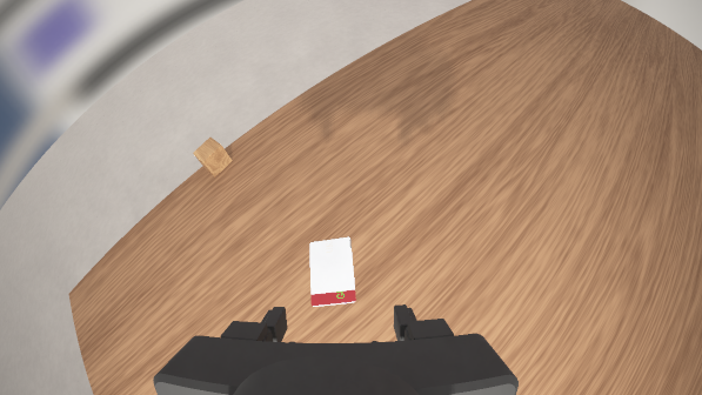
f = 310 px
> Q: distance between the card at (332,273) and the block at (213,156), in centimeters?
about 27.7 cm
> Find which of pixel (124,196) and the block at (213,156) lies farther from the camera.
pixel (124,196)
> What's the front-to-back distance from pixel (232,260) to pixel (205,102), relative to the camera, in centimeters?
about 193.4 cm
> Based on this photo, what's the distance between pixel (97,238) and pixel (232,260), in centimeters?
about 219.5 cm
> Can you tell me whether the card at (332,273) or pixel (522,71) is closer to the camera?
the card at (332,273)
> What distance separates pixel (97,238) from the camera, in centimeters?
about 175.3 cm
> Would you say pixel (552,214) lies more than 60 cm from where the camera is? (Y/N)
N
